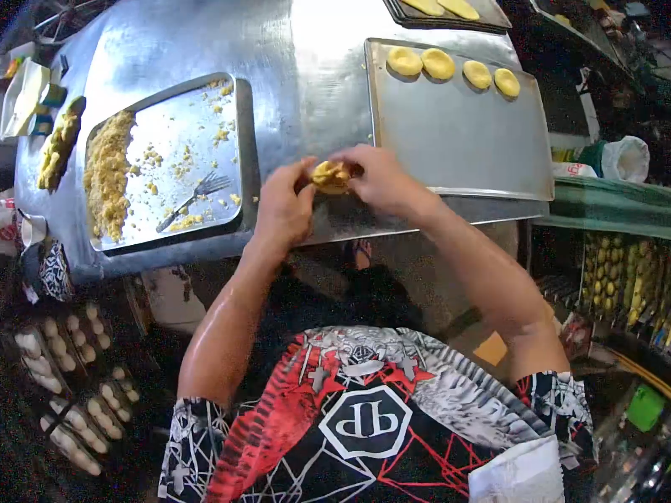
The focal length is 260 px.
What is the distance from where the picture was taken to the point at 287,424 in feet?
0.654

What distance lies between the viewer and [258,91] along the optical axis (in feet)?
1.286

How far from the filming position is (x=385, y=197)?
32.3 centimetres

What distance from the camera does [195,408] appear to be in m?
0.238

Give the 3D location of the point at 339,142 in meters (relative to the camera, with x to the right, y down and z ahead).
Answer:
(0.006, -0.189, 0.419)

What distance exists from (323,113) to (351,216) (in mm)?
194

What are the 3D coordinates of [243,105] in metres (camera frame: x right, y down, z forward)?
(-0.164, -0.260, 0.383)

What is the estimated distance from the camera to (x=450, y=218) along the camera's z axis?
31.4 cm

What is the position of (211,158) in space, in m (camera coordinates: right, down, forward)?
(-0.224, -0.169, 0.405)

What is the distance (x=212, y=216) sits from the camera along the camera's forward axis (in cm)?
42.1

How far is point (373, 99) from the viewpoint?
410mm

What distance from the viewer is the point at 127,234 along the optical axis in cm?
41.0

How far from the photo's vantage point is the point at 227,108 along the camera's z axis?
39.2cm
